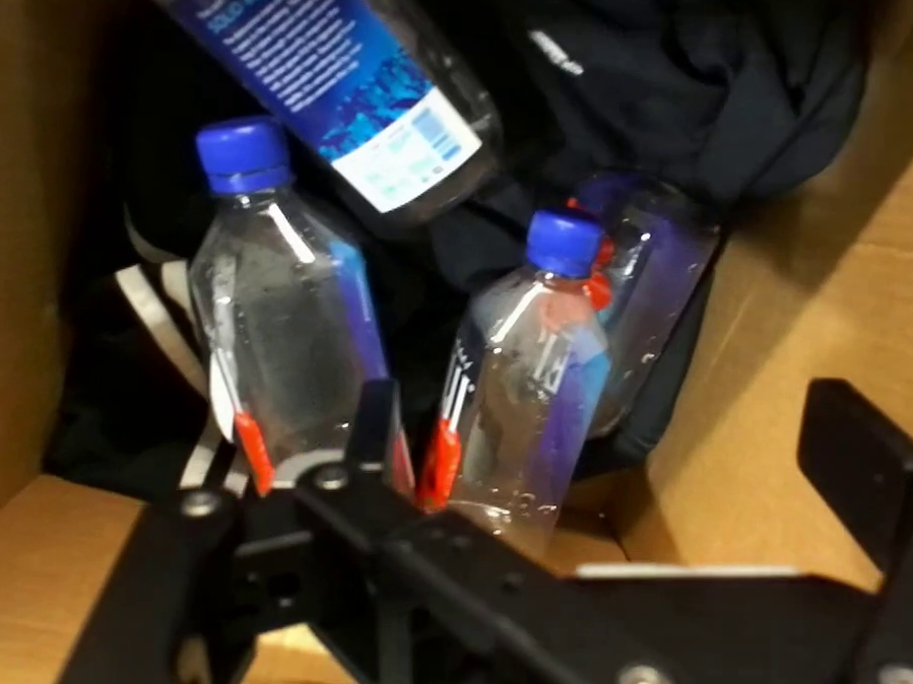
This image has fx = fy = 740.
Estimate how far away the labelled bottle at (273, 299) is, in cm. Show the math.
True size ≈ 6.4 cm
Edge pixels: (199, 321), (365, 273)
Size in the image = sqrt((365 - 199)^2 + (321 - 273)^2) = 173 px
Depth = focal length * true size / size in the image = 740 * 6.4 / 173 = 27.4 cm
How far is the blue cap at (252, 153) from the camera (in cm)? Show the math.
True size ≈ 3.0 cm
Edge pixels: (202, 165), (286, 146)
Size in the image = sqrt((286 - 202)^2 + (165 - 146)^2) = 86 px
Depth = focal length * true size / size in the image = 740 * 3.0 / 86 = 25.8 cm
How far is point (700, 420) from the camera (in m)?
0.407
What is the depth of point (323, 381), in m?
0.289
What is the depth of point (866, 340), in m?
0.294
